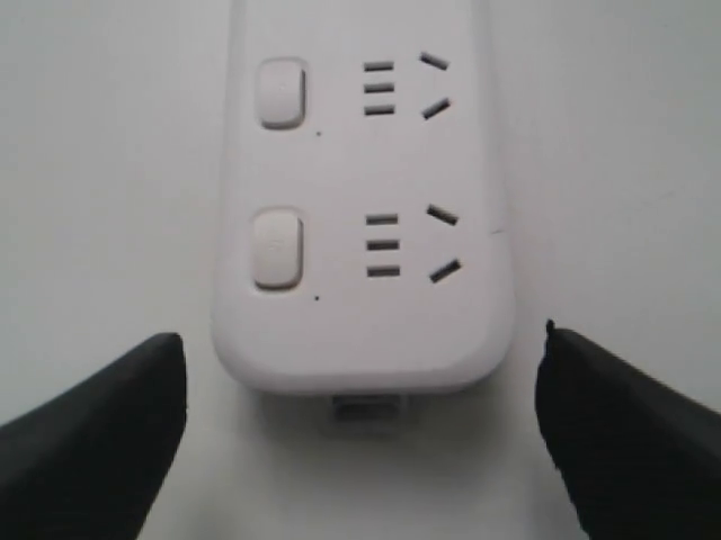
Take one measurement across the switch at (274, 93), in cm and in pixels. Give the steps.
Actual span ≈ 1.2 cm
Edges: (257, 93), (304, 93)
Span in pixels = 304 - 257 = 47 px
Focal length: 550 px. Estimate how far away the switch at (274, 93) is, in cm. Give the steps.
Distance from the camera = focal length × actual span / span in pixels = 550 × 1.2 / 47 = 14.0 cm
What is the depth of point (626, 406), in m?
0.085
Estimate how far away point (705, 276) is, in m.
0.150
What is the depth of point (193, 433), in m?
0.147
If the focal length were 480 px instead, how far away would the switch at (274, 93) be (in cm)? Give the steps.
Distance from the camera = focal length × actual span / span in pixels = 480 × 1.2 / 47 = 12.3 cm
